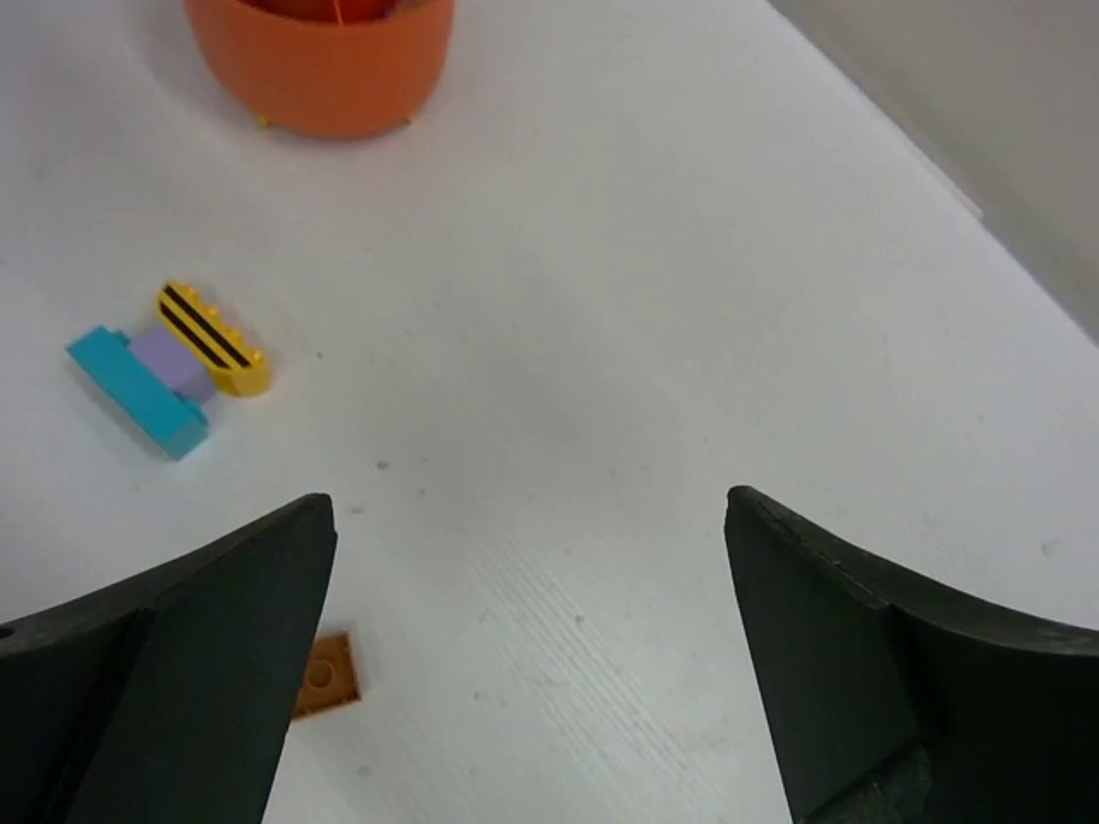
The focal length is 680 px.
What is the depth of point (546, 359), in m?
0.397
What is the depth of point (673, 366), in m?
0.417
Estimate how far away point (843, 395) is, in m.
0.441
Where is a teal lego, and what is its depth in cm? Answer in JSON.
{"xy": [169, 419], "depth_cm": 30.5}
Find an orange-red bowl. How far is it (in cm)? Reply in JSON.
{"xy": [327, 78], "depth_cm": 35.1}
